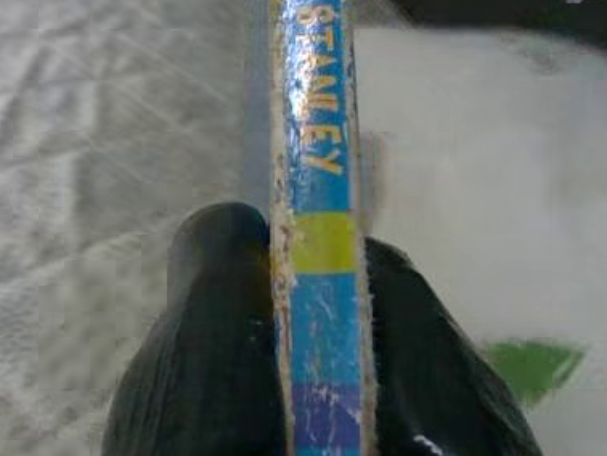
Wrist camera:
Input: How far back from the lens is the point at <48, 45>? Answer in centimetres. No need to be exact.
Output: The z-distance from the camera to the point at <48, 45> is 62 centimetres.
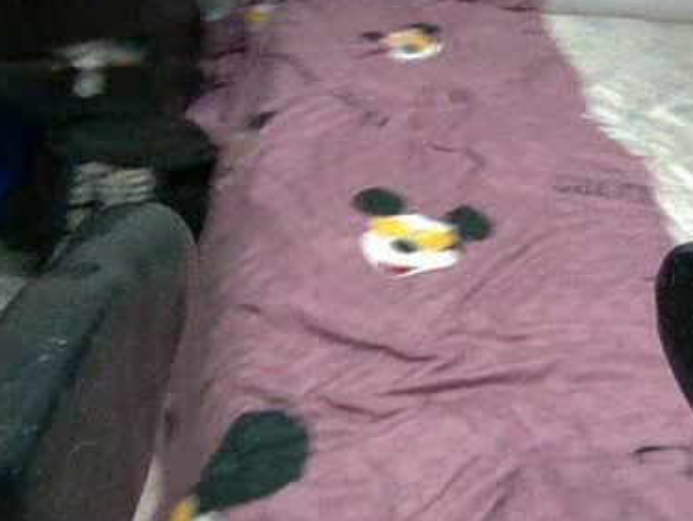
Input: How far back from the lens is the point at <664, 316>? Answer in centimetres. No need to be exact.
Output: The z-distance from the camera to the point at <664, 316> is 10 centimetres.
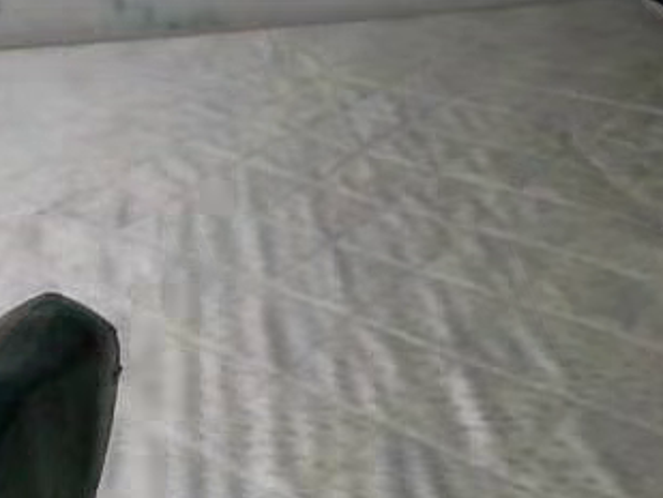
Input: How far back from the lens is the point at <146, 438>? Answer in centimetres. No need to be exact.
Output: The z-distance from the camera to the point at <146, 438> is 61 centimetres.
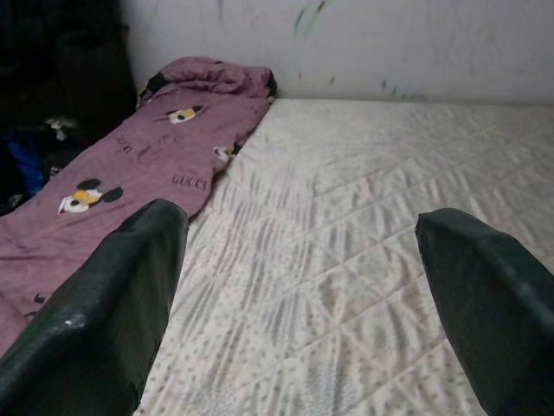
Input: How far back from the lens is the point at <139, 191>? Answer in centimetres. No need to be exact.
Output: The z-distance from the camera to the point at <139, 191> is 80 centimetres.
